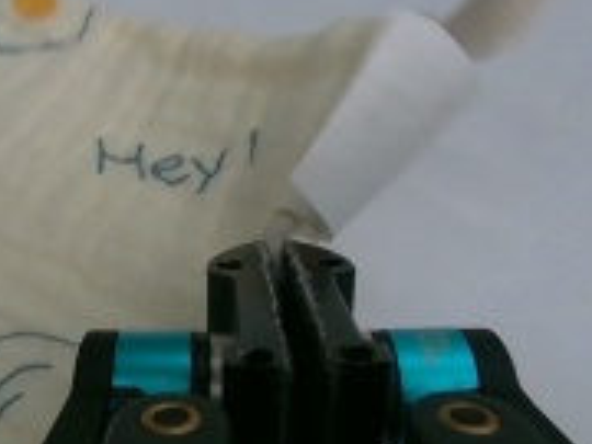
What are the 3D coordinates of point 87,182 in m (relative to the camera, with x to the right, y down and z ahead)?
(-0.041, -0.008, 0.137)

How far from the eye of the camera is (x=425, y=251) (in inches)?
5.73

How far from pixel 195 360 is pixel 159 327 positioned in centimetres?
3.4

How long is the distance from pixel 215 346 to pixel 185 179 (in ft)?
0.206

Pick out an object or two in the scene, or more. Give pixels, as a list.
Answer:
- curled white label (386, 133)

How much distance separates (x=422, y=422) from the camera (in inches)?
2.78

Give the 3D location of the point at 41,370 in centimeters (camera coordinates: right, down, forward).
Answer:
(-4.4, 2.5, 11.6)

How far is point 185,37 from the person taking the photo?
16.1 cm

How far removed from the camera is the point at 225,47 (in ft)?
0.531

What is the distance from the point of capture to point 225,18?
0.167 meters

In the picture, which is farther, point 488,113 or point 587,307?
point 488,113

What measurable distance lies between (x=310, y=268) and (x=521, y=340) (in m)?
0.056

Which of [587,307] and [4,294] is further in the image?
[587,307]

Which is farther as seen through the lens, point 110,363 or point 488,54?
point 488,54

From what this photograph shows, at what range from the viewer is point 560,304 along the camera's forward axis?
0.146 metres

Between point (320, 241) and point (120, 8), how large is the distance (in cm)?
7.4

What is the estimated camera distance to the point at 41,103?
14.4cm

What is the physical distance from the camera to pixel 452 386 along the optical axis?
0.268 feet
